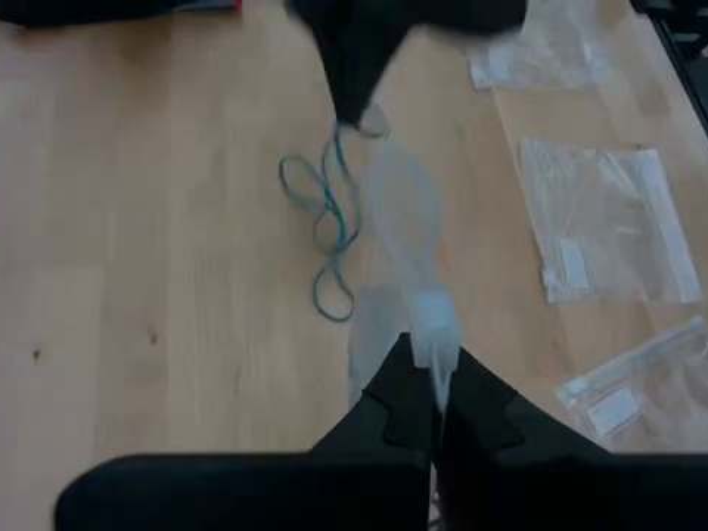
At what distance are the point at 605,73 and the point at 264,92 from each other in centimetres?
37.0

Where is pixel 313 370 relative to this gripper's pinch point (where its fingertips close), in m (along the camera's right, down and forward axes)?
(-0.046, 0.055, 0.232)

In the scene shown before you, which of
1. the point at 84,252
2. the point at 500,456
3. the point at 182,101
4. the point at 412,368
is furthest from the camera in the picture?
the point at 182,101

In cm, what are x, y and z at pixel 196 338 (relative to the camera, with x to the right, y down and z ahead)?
(-10.9, 5.1, 33.9)

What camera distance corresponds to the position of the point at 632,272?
410mm

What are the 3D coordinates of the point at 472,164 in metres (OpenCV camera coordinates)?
(0.109, -0.093, 0.433)

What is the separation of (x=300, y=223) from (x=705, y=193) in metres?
0.409

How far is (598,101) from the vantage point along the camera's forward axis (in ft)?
1.608

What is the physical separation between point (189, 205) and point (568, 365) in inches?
12.72

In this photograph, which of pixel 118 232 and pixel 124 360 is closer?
pixel 124 360

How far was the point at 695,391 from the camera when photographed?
1.222 ft

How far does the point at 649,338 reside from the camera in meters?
0.386

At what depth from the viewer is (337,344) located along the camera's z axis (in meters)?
0.350

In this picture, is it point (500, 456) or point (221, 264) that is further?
point (221, 264)

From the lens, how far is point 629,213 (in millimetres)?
436

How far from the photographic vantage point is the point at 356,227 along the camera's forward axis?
0.391 metres

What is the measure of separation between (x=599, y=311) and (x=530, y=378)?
0.301 feet

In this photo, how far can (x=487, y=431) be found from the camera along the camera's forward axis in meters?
0.064

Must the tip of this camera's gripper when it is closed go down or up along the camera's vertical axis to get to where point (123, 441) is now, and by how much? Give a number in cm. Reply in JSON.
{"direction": "down", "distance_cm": 9.1}

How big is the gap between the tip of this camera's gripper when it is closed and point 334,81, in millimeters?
247

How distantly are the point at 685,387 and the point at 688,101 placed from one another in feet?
1.098

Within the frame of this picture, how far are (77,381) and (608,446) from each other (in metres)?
0.377

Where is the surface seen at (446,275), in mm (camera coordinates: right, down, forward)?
(75, 8, 384)

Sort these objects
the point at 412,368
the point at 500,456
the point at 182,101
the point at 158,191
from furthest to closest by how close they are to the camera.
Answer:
the point at 182,101, the point at 158,191, the point at 412,368, the point at 500,456

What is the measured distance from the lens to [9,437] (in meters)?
0.301

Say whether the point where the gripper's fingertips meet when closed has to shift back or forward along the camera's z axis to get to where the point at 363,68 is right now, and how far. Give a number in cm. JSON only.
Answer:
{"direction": "forward", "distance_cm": 18.5}

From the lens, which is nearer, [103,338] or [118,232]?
[103,338]
